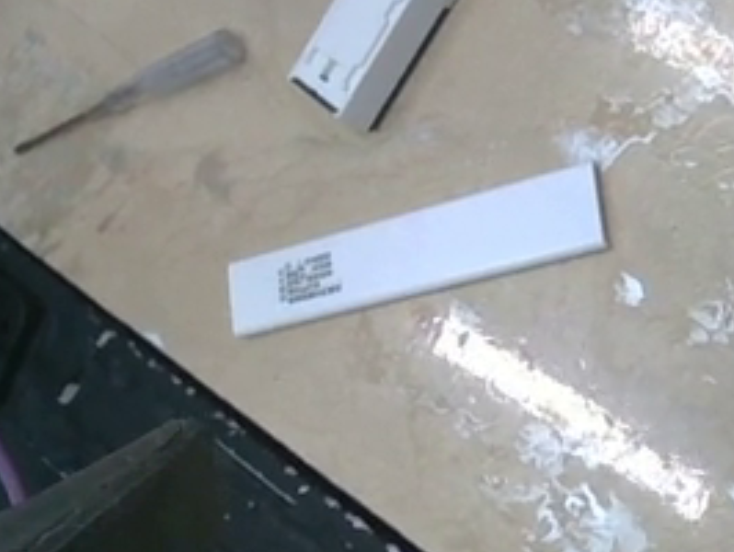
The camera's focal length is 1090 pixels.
Q: Can you tell me whether pixel (227, 144) or pixel (459, 70) is closer to the camera?
Options: pixel (459, 70) | pixel (227, 144)
A: pixel (459, 70)
Q: Tell which is farther away: pixel (583, 186) or pixel (153, 252).
Options: pixel (583, 186) | pixel (153, 252)
A: pixel (153, 252)
Q: Please estimate how far pixel (73, 51) lies from pixel (153, 252).
Options: 16.0 centimetres | 10.9 centimetres
A: 10.9 centimetres
Q: In this picture, how far from the camera is pixel (580, 40)?
Options: 34.7 centimetres | 24.1 centimetres | 49.9 centimetres
A: 34.7 centimetres
Q: Checking: how far is pixel (73, 51) from my camera right now?
Options: 49.8 centimetres | 24.0 centimetres
A: 49.8 centimetres
Q: What is the Euclidean distance between pixel (580, 40) and pixel (459, 70)?
Options: 1.8 centimetres | 7.4 centimetres | 4.6 centimetres | 2.8 centimetres
A: 4.6 centimetres
